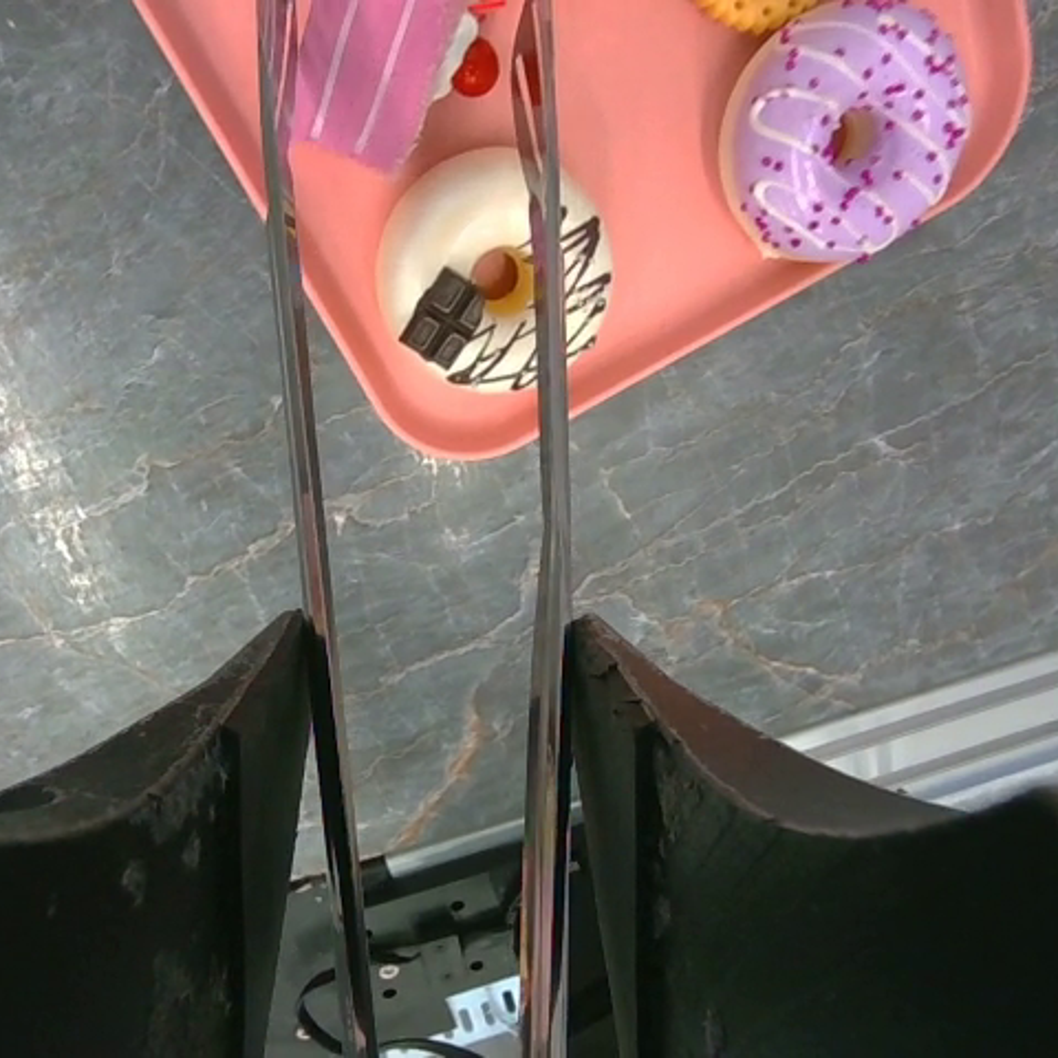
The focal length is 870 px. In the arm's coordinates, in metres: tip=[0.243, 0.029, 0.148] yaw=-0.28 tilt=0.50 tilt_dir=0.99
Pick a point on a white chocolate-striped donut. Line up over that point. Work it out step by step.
White chocolate-striped donut: at (488, 274)
Going straight down, the gripper lands at: (368, 416)
Error right in the picture ≈ 0.034 m
Error up in the picture ≈ 0.046 m
Picture right, in the arm's axes = (cos(yaw), sin(yaw)) = (cos(-0.28), sin(-0.28)) = (0.961, -0.276)
Picture up, in the arm's axes = (-sin(yaw), cos(yaw)) = (0.276, 0.961)
Move = error right × picture right + error up × picture up = 0.034 × (0.961, -0.276) + 0.046 × (0.276, 0.961) = (0.045, 0.035) m
New position = tip + move = (0.243, 0.029) + (0.045, 0.035) = (0.288, 0.064) m
Distance to move = √(0.045² + 0.035²) = 0.057 m
Lined up before the move (within 0.02 m)? 0.057 ≥ 0.02, so no
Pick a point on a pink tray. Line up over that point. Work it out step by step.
Pink tray: at (675, 289)
Going straight down, the gripper lands at: (368, 416)
Error right in the picture ≈ 0.099 m
Error up in the picture ≈ 0.038 m
Picture right, in the arm's axes = (cos(yaw), sin(yaw)) = (cos(-0.28), sin(-0.28)) = (0.961, -0.276)
Picture up, in the arm's axes = (-sin(yaw), cos(yaw)) = (0.276, 0.961)
Move = error right × picture right + error up × picture up = 0.099 × (0.961, -0.276) + 0.038 × (0.276, 0.961) = (0.106, 0.009) m
New position = tip + move = (0.243, 0.029) + (0.106, 0.009) = (0.349, 0.038) m
Distance to move = √(0.106² + 0.009²) = 0.106 m
Lined up before the move (within 0.02 m)? 0.106 ≥ 0.02, so no
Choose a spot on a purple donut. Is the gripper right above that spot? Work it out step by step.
Purple donut: at (845, 124)
Going straight down, the gripper lands at: (368, 416)
Error right in the picture ≈ 0.140 m
Error up in the picture ≈ 0.085 m
Picture right, in the arm's axes = (cos(yaw), sin(yaw)) = (cos(-0.28), sin(-0.28)) = (0.961, -0.276)
Picture up, in the arm's axes = (-sin(yaw), cos(yaw)) = (0.276, 0.961)
Move = error right × picture right + error up × picture up = 0.140 × (0.961, -0.276) + 0.085 × (0.276, 0.961) = (0.158, 0.043) m
New position = tip + move = (0.243, 0.029) + (0.158, 0.043) = (0.401, 0.072) m
Distance to move = √(0.158² + 0.043²) = 0.164 m
Lined up (within 0.02 m)? 0.164 ≥ 0.02, so no
